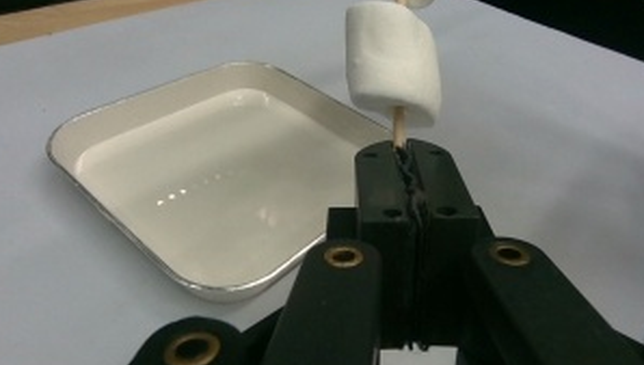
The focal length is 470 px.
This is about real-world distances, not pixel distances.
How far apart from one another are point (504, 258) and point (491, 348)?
1.4 centimetres

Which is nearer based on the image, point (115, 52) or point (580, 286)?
point (580, 286)

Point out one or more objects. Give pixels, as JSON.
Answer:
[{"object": "thin wooden skewer", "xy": [396, 124]}]

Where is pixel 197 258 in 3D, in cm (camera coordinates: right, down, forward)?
(-5.6, 3.4, 21.7)

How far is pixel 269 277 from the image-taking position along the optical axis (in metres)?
0.195

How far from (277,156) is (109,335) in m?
0.129

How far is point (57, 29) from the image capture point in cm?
39.4

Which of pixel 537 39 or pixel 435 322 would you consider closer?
pixel 435 322

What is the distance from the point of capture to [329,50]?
39.1 centimetres

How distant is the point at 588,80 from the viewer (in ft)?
1.336

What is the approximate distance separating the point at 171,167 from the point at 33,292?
0.291 feet

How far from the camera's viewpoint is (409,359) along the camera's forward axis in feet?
0.631

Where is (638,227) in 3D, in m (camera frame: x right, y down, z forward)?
(0.189, 0.027, 0.267)

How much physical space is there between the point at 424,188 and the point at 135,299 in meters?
0.158

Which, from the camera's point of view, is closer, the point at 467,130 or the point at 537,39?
the point at 467,130

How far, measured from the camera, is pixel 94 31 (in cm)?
37.2

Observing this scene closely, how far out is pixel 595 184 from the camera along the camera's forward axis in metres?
0.294

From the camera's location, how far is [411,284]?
0.260 ft
